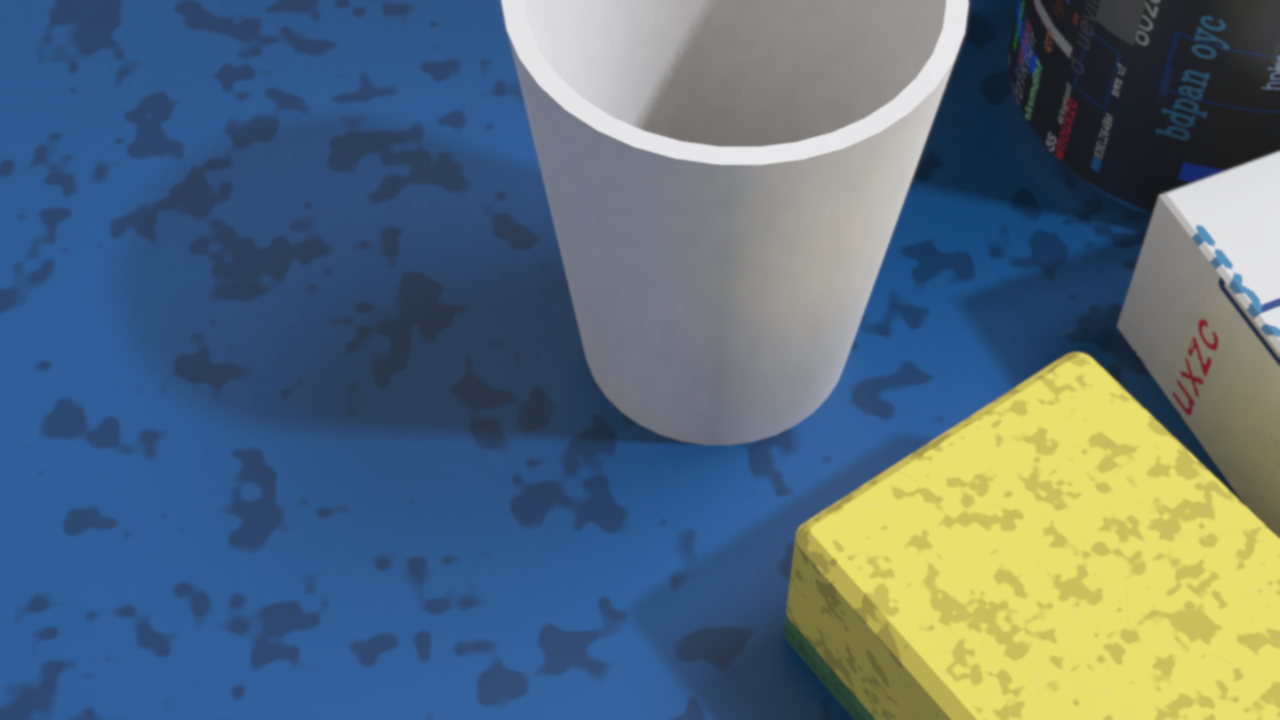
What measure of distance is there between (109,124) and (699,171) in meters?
0.155

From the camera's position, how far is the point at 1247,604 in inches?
11.54

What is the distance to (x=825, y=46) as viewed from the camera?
0.330m

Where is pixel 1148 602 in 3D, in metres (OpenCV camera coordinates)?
(0.071, 0.034, 0.293)

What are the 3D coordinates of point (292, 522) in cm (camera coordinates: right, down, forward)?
(-5.6, 2.6, 33.8)

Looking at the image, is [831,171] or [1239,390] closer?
[831,171]

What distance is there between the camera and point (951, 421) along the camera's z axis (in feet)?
1.146

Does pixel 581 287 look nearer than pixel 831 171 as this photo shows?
No

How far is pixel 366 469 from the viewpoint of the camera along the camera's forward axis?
0.343 m

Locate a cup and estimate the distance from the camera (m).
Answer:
(727,236), 0.289 m

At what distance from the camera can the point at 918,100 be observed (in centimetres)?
28.0

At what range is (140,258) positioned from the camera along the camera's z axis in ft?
1.210

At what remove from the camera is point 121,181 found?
379mm

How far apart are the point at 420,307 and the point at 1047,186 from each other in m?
0.116

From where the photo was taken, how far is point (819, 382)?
34.0cm

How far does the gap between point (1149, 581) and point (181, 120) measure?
0.648 ft

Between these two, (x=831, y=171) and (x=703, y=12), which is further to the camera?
(x=703, y=12)

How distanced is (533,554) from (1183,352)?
4.37 inches
